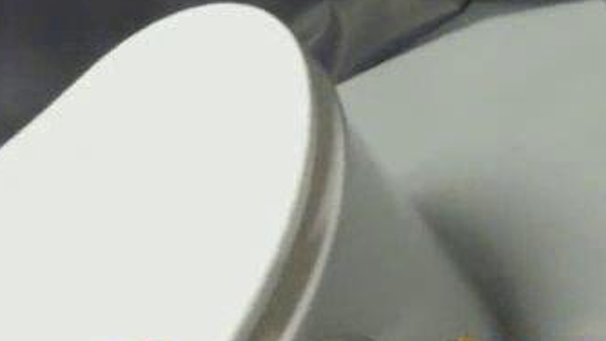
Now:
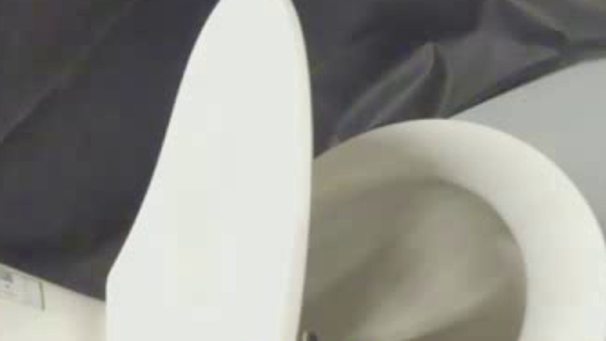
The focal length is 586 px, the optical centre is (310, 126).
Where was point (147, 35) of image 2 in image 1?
out of view
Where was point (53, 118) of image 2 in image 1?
out of view
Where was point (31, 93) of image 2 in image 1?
out of view
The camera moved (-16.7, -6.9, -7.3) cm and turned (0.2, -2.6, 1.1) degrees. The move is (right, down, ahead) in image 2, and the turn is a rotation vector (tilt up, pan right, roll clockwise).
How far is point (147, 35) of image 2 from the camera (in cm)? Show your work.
Same point in image 1: out of view, so can't triangulate
Depth by eye ~ 93.9 cm
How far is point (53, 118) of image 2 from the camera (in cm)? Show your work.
Same point in image 1: out of view, so can't triangulate
Depth by eye ~ 97.3 cm
